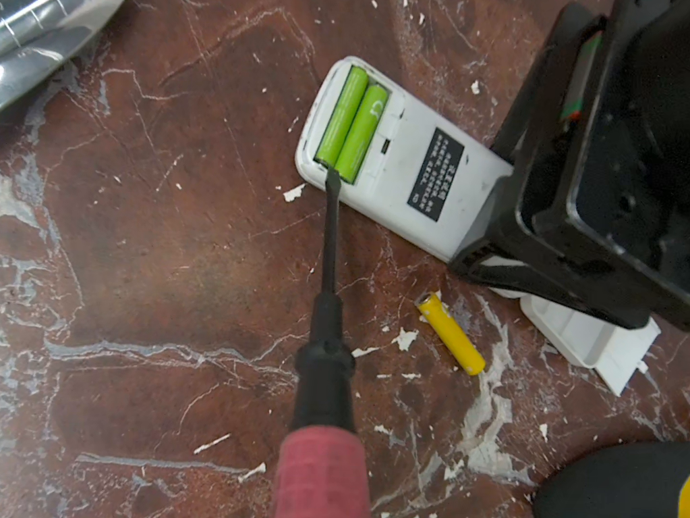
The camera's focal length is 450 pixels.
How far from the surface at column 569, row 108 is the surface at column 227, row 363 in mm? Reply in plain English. The surface at column 569, row 108 lies at a distance from the surface at column 227, row 363 of about 148 millimetres.
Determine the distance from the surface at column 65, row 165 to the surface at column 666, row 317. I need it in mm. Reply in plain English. The distance from the surface at column 65, row 165 to the surface at column 666, row 317 is 211 millimetres.
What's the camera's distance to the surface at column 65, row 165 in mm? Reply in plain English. The depth of the surface at column 65, row 165 is 171 millimetres.
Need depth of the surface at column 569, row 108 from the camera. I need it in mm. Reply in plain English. Judging by eye, the surface at column 569, row 108 is 140 millimetres from the camera.
